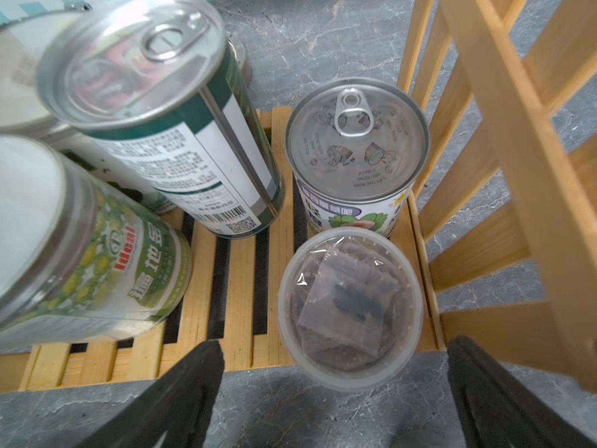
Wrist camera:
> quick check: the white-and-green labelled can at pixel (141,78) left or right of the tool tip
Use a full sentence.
Relative to the end effector, the white-and-green labelled can at pixel (141,78) falls on the left.
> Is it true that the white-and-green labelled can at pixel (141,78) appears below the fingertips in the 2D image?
No.
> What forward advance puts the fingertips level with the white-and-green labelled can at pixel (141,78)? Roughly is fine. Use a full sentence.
Depth-wise, along the approach, the white-and-green labelled can at pixel (141,78) lies in front of the fingers by 6cm.
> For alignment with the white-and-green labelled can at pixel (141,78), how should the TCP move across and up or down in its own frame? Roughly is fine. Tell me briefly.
It's 8cm to the left and 9cm up.
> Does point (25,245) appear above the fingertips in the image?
Yes.
